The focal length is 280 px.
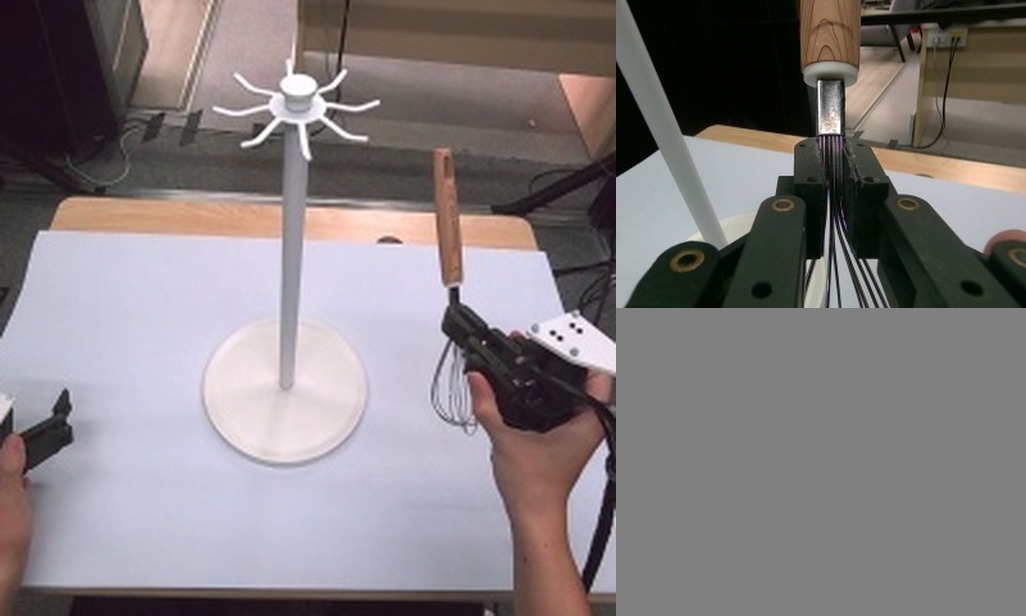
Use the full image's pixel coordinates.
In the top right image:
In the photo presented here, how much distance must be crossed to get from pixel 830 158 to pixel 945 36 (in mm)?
1467

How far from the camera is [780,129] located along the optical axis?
1.75m

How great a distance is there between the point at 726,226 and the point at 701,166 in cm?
20.9

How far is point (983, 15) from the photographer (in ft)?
2.96

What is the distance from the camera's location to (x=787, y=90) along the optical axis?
1.60 metres

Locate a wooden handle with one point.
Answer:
(832, 33)

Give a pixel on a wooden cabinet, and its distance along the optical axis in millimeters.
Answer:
[1005,71], 1289 millimeters

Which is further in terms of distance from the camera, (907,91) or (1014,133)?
(907,91)

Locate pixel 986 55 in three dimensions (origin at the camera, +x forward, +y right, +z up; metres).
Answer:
(1.296, 0.764, 0.452)

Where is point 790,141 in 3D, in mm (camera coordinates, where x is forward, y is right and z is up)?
(600, -66, 26)

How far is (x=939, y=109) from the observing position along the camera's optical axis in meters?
1.93

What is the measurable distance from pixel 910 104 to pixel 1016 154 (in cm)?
87.6

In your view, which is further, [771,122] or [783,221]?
[771,122]

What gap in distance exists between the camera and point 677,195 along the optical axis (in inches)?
18.92

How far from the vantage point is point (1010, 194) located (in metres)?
0.38

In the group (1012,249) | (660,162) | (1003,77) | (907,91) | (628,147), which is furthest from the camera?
(907,91)

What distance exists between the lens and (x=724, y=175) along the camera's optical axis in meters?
0.51

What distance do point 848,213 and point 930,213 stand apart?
1.08 inches

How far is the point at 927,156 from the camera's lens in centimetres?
50.7
